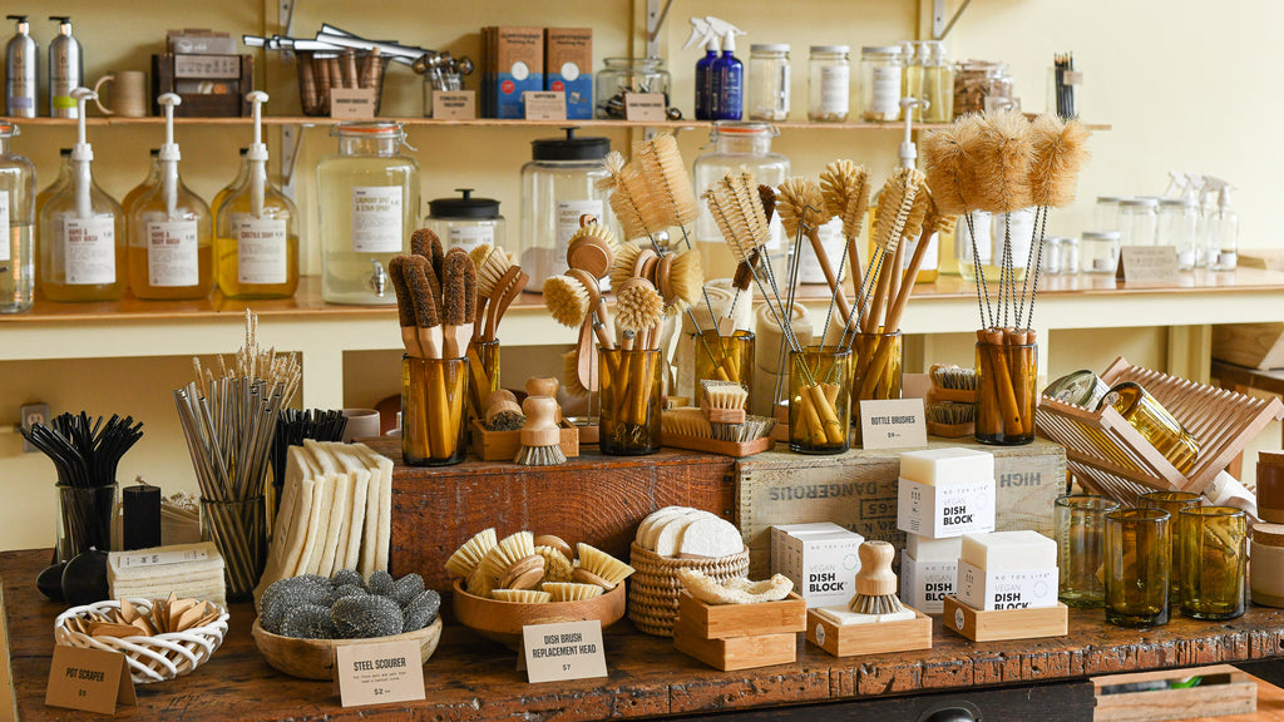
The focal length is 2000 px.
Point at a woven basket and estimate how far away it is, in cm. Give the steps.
Position in the image: (147, 648)
Endpoints: (54, 631), (213, 653)
Apparent size = sqrt((213 - 54)^2 + (653 - 631)^2) = 161 px
Physical size: about 14.8 cm
Depth = focal length * physical size / apparent size = 2000 * 14.8 / 161 = 183.9 cm
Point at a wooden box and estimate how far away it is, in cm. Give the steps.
Position in the image: (869, 634)
Endpoints: (806, 636), (931, 634)
Apparent size = sqrt((931 - 806)^2 + (636 - 634)^2) = 125 px
Physical size: about 12.0 cm
Depth = focal length * physical size / apparent size = 2000 * 12.0 / 125 = 192.0 cm
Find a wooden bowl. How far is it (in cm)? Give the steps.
Position in the image: (322, 649)
Endpoints: (263, 656), (440, 637)
Apparent size = sqrt((440 - 263)^2 + (656 - 637)^2) = 178 px
Physical size: about 16.5 cm
Depth = focal length * physical size / apparent size = 2000 * 16.5 / 178 = 185.4 cm
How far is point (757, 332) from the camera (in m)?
2.266
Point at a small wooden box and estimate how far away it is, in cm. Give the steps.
Position in the image: (1005, 622)
Endpoints: (942, 619), (1068, 624)
Apparent size = sqrt((1068 - 942)^2 + (624 - 619)^2) = 126 px
Physical size: about 12.5 cm
Depth = focal length * physical size / apparent size = 2000 * 12.5 / 126 = 198.4 cm
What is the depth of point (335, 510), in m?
1.973
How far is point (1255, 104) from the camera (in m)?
4.487
